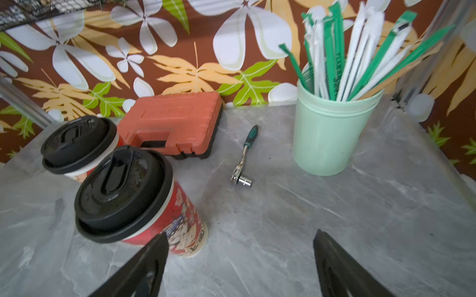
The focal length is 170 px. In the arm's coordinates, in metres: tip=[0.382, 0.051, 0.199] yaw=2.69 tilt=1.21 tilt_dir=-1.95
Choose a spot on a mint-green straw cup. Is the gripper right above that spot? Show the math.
Mint-green straw cup: pixel (329, 123)
Spot straight below the gripper: (261, 283)
Gap right in the picture ~ 0.114 m
Gap up in the picture ~ 0.150 m
Picture right, in the arm's axes = (cos(yaw), sin(yaw)) = (cos(2.69), sin(2.69)) = (-0.900, 0.436)
Picture up, in the arm's axes = (-sin(yaw), cos(yaw)) = (-0.436, -0.900)
Move = gap right * picture right + gap up * picture up = 0.114 * (-0.900, 0.436) + 0.150 * (-0.436, -0.900) = (-0.168, -0.085) m
Target = tip + move = (0.382, 0.051) + (-0.168, -0.085) = (0.214, -0.034) m
Length of the move = sqrt((-0.168)**2 + (-0.085)**2) = 0.188 m
Lined up (within 0.02 m)? 0.188 >= 0.02, so no
